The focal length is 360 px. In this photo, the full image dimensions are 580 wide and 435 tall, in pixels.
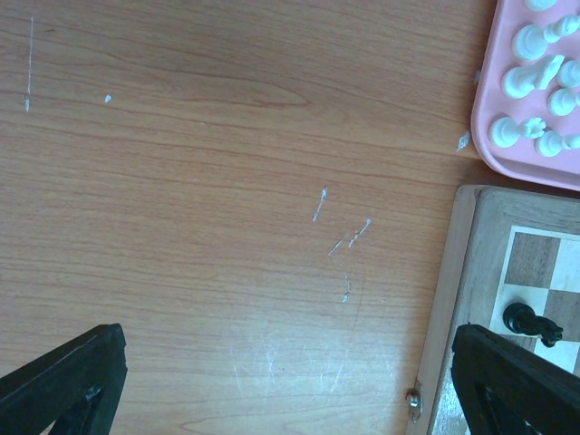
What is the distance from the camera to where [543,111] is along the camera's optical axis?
8.48 inches

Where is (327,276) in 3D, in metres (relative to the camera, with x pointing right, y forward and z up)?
(0.025, 0.215, -0.035)

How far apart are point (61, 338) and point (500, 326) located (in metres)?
0.25

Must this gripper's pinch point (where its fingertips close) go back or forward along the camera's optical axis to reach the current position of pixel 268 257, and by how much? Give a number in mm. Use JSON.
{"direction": "forward", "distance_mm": 114}

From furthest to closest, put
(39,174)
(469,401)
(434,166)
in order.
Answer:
(434,166) → (39,174) → (469,401)

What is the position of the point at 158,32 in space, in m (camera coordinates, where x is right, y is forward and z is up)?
(-0.068, 0.186, 0.099)

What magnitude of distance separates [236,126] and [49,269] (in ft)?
0.43

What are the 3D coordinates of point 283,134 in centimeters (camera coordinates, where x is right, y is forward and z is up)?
(-0.2, 20.1, 4.8)

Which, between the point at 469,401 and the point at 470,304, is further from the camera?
the point at 470,304

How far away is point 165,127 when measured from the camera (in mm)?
193

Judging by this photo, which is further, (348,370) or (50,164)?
(348,370)

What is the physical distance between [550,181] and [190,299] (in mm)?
224

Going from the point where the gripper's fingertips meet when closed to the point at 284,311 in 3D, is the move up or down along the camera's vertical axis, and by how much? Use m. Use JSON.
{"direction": "down", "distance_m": 0.021}

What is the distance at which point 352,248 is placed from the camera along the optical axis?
21.5cm

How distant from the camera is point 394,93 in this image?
0.677 ft

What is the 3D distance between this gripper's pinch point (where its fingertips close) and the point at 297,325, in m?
0.12

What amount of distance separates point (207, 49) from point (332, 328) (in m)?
0.18

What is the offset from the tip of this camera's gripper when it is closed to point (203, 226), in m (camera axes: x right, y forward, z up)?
(-0.048, 0.107, 0.031)

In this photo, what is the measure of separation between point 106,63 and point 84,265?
0.11m

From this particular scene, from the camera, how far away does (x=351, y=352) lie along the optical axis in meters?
0.22

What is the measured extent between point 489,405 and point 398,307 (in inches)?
5.72

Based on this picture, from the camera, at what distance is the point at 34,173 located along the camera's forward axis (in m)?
0.19

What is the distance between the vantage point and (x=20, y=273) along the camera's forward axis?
0.19 m

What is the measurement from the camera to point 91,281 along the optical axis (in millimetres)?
198

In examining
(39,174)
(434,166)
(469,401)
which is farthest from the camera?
(434,166)

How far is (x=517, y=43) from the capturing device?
0.20 m
